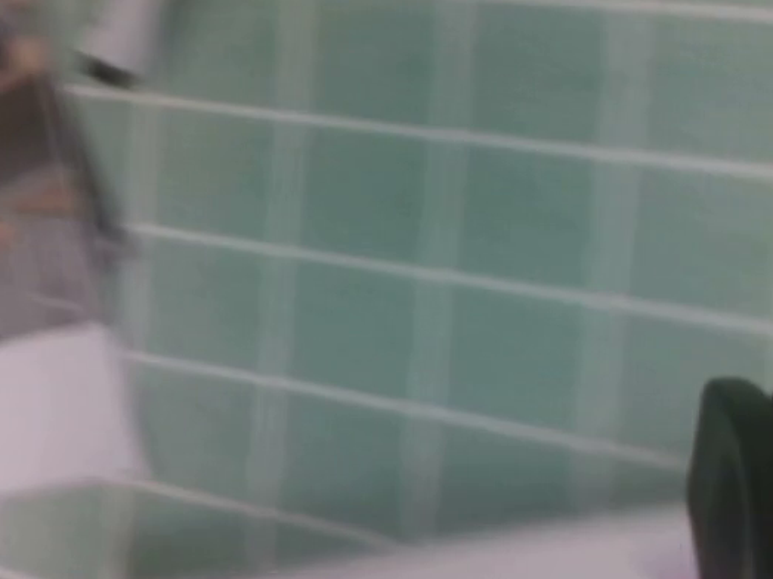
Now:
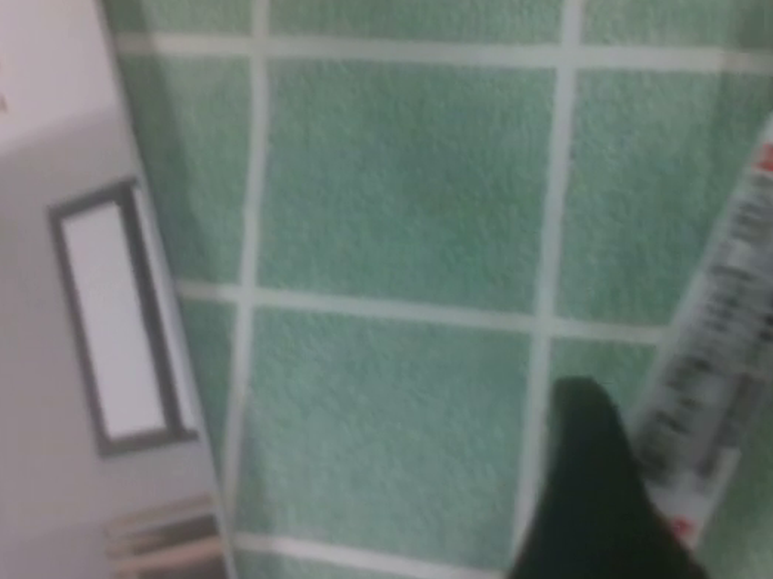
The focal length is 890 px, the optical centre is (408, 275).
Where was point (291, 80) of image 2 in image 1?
out of view
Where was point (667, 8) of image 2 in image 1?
out of view
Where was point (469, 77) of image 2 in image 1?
out of view
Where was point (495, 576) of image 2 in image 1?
out of view
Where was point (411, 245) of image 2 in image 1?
out of view
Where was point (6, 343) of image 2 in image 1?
out of view
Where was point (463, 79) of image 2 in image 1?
out of view
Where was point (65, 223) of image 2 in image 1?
out of view
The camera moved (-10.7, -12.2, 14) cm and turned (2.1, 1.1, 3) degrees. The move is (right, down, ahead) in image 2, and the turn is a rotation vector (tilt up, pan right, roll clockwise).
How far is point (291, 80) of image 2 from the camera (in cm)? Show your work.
Same point in image 1: out of view, so can't triangulate
Depth ≈ 14.6 cm
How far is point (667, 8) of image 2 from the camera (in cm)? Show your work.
Same point in image 1: out of view, so can't triangulate
Depth ≈ 13.3 cm
